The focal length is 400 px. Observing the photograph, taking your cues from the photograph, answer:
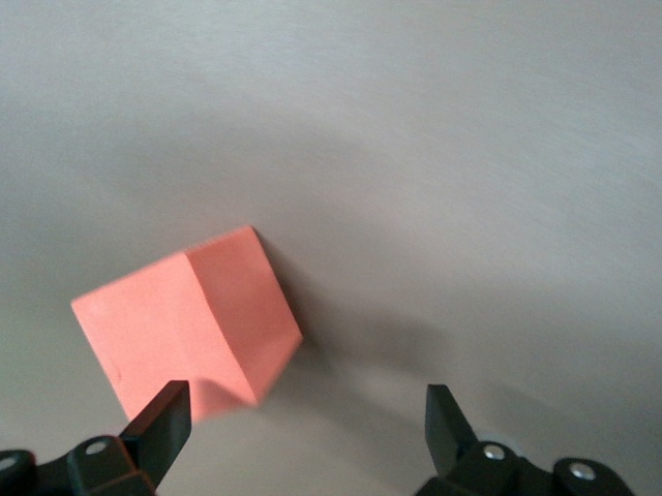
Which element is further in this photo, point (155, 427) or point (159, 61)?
point (159, 61)

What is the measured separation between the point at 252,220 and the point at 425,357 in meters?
0.107

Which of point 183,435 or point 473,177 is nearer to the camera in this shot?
point 183,435

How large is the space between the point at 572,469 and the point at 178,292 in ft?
0.434

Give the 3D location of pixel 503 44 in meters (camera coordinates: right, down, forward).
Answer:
(0.067, -0.082, 0.157)

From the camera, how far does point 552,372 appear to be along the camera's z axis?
0.181 meters

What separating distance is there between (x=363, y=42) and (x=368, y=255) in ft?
0.303

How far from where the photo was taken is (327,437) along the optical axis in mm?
214

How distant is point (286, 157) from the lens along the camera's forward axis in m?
0.186

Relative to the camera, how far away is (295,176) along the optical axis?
18.7 centimetres

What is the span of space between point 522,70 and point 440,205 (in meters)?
0.061

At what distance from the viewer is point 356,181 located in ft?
0.595

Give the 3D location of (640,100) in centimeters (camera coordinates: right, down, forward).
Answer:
(11.7, -5.8, 15.2)

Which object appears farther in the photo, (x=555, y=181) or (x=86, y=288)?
(x=86, y=288)

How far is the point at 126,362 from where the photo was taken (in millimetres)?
159

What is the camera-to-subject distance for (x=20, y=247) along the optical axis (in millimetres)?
231

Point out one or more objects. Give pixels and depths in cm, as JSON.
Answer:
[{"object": "orange block", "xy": [191, 322], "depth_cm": 14.9}]

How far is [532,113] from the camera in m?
0.160
